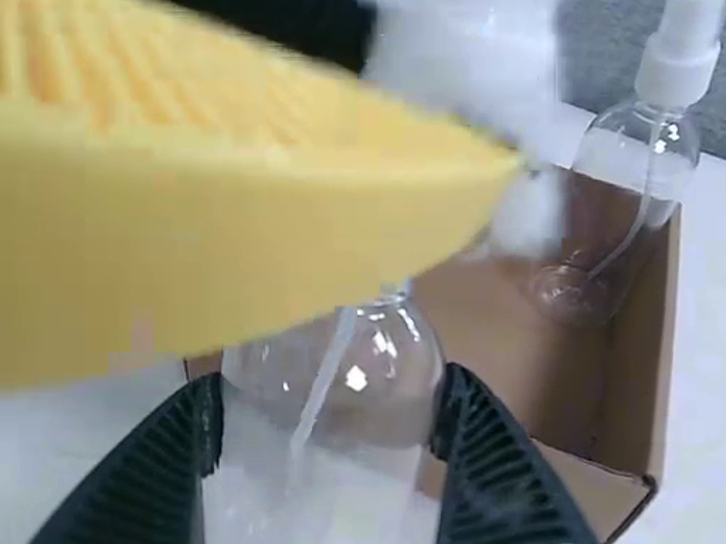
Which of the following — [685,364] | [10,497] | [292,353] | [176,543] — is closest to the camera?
[176,543]

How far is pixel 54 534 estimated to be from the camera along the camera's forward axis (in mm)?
80

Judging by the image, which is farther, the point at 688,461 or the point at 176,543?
the point at 688,461

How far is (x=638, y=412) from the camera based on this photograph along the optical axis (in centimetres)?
22.0

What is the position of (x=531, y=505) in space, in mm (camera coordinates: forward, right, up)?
(91, 24, -33)

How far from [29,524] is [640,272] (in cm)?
26.9

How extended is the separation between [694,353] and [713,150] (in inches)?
7.92

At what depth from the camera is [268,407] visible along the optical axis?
12.2 centimetres

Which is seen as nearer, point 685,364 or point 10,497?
point 10,497

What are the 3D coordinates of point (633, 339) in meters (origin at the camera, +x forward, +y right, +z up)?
(0.269, 0.112, -0.028)

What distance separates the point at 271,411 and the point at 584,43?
0.418m

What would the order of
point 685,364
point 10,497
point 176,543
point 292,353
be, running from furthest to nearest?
1. point 685,364
2. point 10,497
3. point 292,353
4. point 176,543

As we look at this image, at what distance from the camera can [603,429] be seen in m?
0.259

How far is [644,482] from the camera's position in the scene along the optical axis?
0.188 meters

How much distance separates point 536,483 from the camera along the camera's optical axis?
95mm

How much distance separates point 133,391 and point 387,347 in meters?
0.165

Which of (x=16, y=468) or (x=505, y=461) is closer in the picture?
(x=505, y=461)

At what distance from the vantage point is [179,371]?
259 millimetres

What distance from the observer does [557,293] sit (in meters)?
0.313

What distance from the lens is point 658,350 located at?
8.95 inches

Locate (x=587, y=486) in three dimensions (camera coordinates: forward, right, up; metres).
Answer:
(0.197, 0.069, -0.066)

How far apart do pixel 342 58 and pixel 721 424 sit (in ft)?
0.835

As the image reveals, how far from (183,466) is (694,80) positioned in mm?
223
